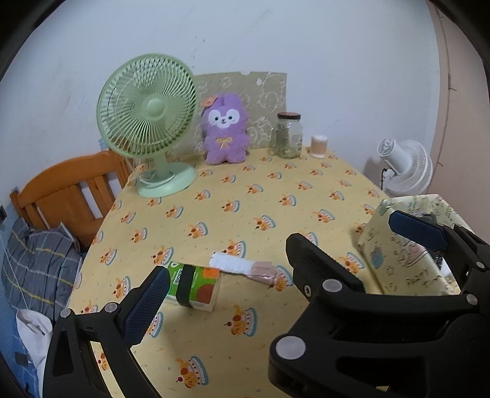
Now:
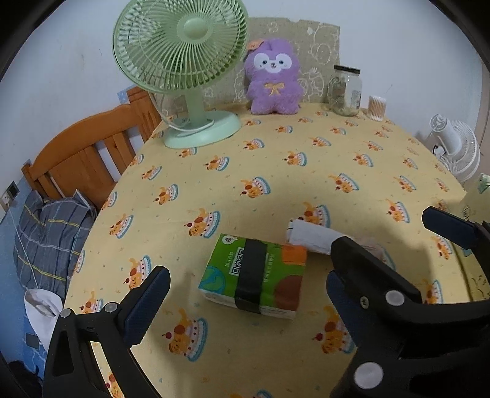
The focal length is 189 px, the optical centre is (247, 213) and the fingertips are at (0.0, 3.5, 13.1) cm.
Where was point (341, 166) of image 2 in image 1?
[266, 209]
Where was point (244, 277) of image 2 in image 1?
[181, 285]
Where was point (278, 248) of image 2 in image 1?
[201, 269]
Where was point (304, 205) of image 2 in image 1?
[229, 242]
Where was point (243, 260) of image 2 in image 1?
[181, 275]
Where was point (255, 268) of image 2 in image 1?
[187, 279]
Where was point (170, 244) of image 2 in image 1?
[142, 269]
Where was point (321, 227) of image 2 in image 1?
[234, 257]
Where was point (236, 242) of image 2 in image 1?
[178, 266]
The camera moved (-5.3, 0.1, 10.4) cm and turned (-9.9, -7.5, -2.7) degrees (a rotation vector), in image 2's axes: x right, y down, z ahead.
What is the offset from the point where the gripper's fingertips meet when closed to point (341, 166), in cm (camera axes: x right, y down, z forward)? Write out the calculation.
Match in image 1: (266, 209)
Lens distortion: too large to triangulate
Estimated depth ~ 24.9 cm
Right of the camera ~ 14.0 cm
Down from the camera ~ -7.1 cm
From the fingertips = (right, down, depth) - fingertips = (14.0, -7.1, 24.9) - (0.0, 3.5, 13.1) = (14.0, -10.6, 11.8) cm
Between the fingers? no
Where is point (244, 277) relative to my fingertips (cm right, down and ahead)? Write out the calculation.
Match in image 1: (181, 285)
Lens distortion: too large to triangulate
Estimated depth ~ 12.9 cm
Right of the camera = (x - centre x) * depth / focal length = (244 - 247) * 12.9 / 189 = -0.2 cm
Down from the camera = (y - centre y) * depth / focal length = (277 - 213) * 12.9 / 189 = 4.4 cm
From the fingertips = (right, down, depth) - fingertips = (-0.2, 4.4, 12.9) - (0.0, 3.5, 13.1) = (-0.2, 0.9, -0.2) cm
Between the fingers? yes
